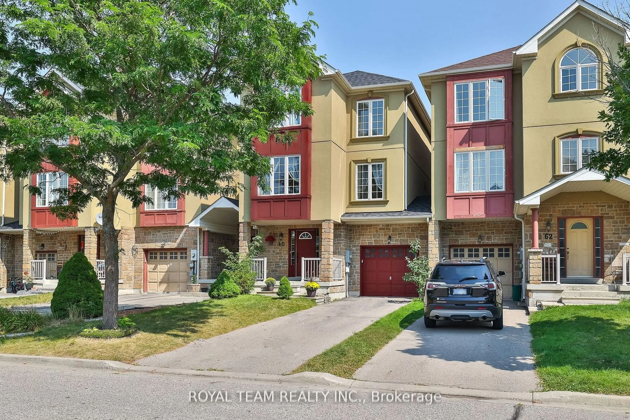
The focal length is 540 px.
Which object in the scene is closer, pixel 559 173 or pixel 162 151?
pixel 162 151

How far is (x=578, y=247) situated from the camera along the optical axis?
19203mm

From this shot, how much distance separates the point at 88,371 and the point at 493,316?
8.53m

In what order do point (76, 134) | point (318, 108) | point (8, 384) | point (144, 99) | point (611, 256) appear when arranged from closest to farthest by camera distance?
point (8, 384), point (76, 134), point (144, 99), point (611, 256), point (318, 108)

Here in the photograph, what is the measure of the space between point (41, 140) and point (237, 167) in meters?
4.04

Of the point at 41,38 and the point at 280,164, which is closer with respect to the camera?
the point at 41,38

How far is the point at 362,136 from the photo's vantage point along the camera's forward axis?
23.3 m

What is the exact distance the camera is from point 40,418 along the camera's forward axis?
21.2ft

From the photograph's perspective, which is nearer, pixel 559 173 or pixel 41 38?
pixel 41 38

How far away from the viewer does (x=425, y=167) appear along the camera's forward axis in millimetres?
27016

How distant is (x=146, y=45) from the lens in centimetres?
1070

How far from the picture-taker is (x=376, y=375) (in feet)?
28.5

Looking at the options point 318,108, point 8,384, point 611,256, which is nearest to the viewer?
point 8,384

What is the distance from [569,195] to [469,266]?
839cm

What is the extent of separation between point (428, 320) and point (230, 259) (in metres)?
10.7

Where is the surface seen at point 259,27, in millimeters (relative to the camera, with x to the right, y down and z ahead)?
(-1113, -3694, 10906)

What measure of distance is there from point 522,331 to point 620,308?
11.5ft

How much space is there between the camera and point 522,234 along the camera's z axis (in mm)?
19703

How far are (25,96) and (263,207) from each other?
1221cm

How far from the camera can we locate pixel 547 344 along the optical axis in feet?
34.6

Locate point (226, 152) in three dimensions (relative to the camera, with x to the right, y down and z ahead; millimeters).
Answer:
(-1989, -1287, 12141)

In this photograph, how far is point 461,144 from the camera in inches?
825

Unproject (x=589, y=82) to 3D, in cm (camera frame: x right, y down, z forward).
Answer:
(965, -448, 1895)
